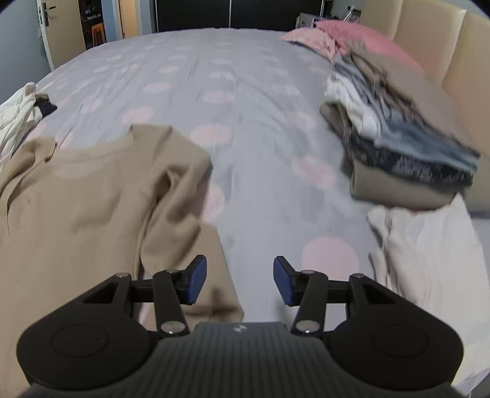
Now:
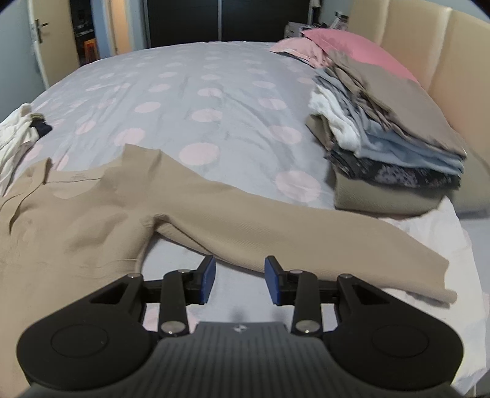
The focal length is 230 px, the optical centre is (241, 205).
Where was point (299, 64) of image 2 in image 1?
[312, 54]
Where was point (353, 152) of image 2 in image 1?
[372, 140]
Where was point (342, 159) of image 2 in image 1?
[361, 147]
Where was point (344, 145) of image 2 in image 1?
[364, 132]
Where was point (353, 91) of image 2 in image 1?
[372, 79]
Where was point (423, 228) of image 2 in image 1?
[437, 223]
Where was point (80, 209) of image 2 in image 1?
[83, 188]
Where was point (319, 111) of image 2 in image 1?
[336, 98]
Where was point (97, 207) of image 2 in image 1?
[101, 185]
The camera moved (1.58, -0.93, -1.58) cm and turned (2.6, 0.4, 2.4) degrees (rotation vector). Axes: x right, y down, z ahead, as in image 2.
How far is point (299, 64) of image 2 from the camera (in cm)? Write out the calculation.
In image 1: (312, 54)
Lens distortion: too large to triangulate
Depth by eye ≈ 84.9 cm
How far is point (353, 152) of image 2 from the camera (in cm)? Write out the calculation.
In image 1: (372, 140)
Lens distortion: too large to triangulate
Depth by eye ≈ 28.6 cm
